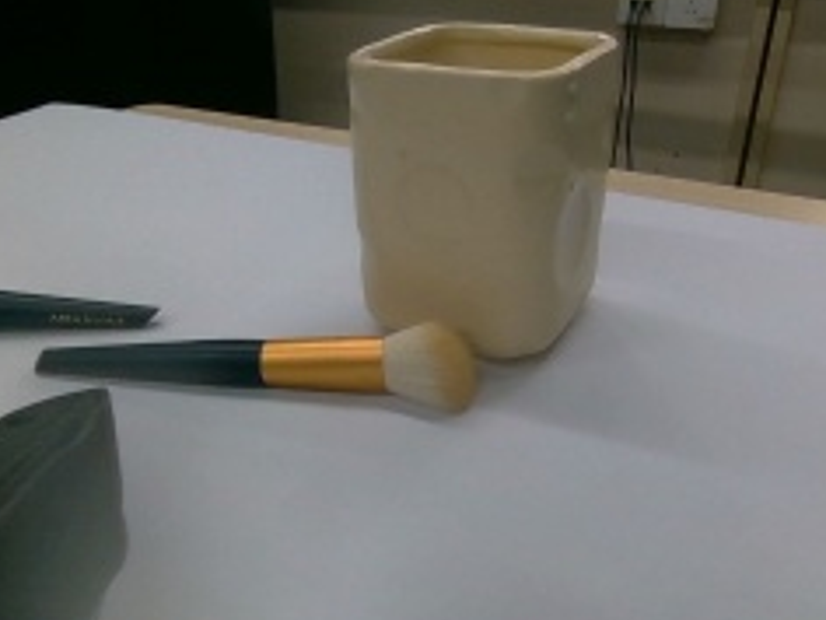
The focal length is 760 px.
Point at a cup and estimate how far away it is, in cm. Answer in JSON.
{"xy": [477, 96], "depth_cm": 23.8}
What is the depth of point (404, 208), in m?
0.272
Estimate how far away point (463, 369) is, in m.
0.266
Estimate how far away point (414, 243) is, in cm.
27.7
